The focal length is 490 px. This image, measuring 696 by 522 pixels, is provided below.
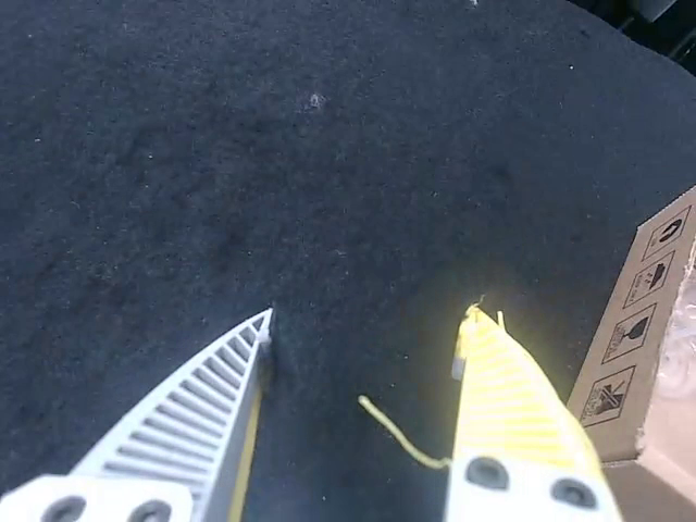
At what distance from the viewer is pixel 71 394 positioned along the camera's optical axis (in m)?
0.162

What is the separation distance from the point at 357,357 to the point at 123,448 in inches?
4.46

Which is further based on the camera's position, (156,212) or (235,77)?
(235,77)

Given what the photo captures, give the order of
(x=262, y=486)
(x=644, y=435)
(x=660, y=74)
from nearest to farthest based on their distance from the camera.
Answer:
(x=644, y=435) → (x=262, y=486) → (x=660, y=74)

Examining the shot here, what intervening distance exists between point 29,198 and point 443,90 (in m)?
0.204

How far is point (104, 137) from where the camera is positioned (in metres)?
0.212

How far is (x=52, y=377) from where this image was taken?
0.537 feet

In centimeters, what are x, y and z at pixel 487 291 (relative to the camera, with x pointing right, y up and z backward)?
(6.5, -1.6, -21.2)

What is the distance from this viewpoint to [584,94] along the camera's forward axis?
292mm

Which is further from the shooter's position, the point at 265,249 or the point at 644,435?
the point at 265,249

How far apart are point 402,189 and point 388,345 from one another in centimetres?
7.6

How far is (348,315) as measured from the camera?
0.195m

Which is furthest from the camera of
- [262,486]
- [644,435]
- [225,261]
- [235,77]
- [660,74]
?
[660,74]

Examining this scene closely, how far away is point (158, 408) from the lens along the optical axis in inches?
3.64

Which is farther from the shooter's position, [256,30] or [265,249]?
[256,30]

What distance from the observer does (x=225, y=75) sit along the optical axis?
24.3cm

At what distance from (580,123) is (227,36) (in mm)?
198

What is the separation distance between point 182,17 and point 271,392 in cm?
19.7

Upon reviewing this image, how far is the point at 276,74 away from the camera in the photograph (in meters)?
0.250

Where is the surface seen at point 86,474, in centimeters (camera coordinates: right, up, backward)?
(-3.9, -3.4, -7.7)

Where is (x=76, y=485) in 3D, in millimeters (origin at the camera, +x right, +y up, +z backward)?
(-37, -33, -71)

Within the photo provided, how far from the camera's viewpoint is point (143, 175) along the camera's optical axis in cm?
20.7
